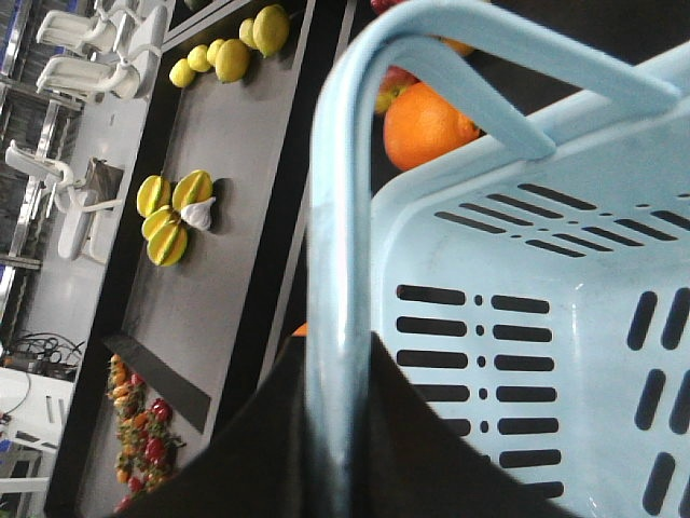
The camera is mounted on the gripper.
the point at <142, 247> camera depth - 50.7 inches
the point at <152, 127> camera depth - 50.6 inches
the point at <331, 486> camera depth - 3.4 inches
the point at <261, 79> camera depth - 38.6 inches
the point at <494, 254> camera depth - 11.0 inches
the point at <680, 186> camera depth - 8.4 inches
